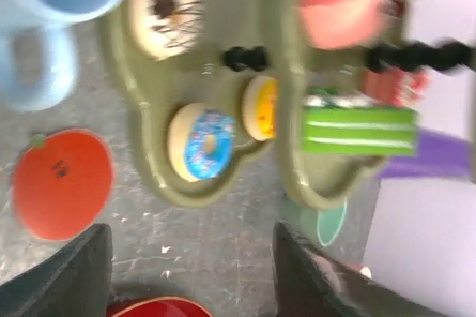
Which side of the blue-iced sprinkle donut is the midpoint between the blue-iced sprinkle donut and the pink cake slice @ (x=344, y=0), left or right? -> right
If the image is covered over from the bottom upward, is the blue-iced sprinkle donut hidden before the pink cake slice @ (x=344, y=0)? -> yes
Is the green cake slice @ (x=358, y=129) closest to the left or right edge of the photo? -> right
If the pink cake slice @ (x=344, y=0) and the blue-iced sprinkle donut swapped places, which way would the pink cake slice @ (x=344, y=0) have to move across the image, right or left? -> left
